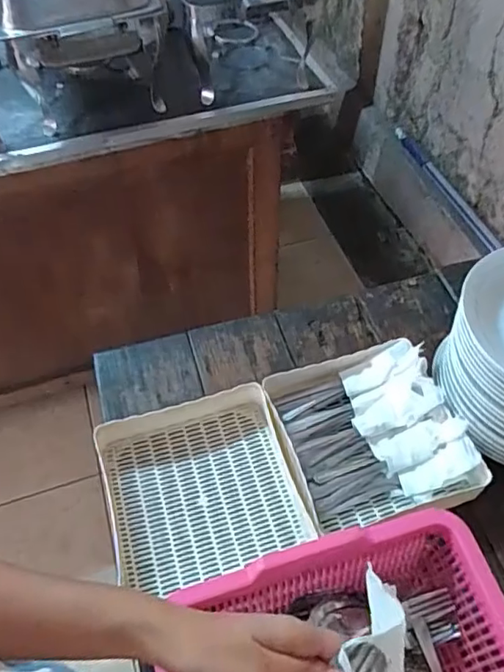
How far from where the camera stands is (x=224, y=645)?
351 mm

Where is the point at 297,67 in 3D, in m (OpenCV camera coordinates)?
(0.086, -0.505, 1.039)

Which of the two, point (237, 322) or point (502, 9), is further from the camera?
point (502, 9)

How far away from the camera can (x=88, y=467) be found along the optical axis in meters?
1.428

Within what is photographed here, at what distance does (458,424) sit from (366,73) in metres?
1.735

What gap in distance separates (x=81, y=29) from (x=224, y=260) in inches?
23.20

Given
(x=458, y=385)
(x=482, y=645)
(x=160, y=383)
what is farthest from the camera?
(x=160, y=383)

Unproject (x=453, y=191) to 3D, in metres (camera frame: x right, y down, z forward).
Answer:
(0.619, -0.448, 1.718)

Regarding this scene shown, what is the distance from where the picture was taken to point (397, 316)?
0.855 meters

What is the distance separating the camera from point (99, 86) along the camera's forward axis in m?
1.056

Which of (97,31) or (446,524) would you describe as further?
(97,31)

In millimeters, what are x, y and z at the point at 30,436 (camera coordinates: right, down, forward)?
(-553, 247, 1446)

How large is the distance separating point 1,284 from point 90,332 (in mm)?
239

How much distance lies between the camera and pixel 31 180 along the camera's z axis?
0.985m

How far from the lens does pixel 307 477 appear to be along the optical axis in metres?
0.694

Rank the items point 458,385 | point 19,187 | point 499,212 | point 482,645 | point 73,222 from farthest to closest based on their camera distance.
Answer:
point 499,212 > point 73,222 > point 19,187 > point 458,385 > point 482,645

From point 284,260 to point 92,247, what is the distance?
0.733 meters

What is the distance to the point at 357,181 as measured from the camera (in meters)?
1.973

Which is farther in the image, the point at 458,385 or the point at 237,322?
the point at 237,322

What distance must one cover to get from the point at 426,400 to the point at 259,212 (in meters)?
0.663

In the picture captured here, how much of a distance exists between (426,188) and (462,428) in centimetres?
128.3

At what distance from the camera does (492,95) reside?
1.489m

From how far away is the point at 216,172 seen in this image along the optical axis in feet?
3.614
